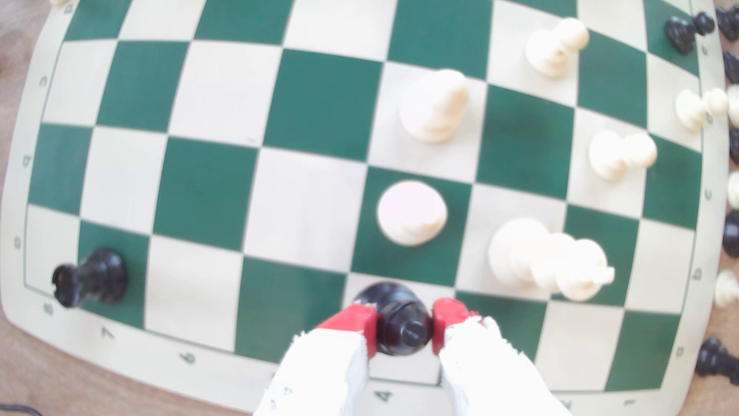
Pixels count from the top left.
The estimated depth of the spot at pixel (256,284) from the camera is 16 cm.
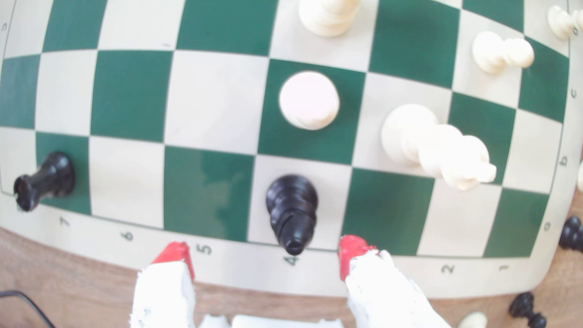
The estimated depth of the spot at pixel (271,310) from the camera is 16 cm.
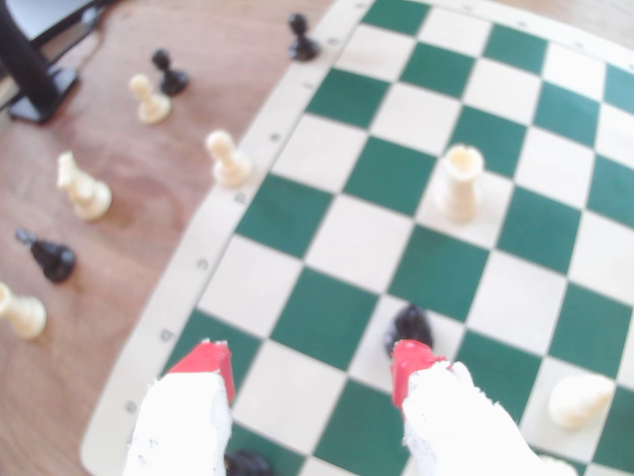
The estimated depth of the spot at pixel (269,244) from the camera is 24 cm.
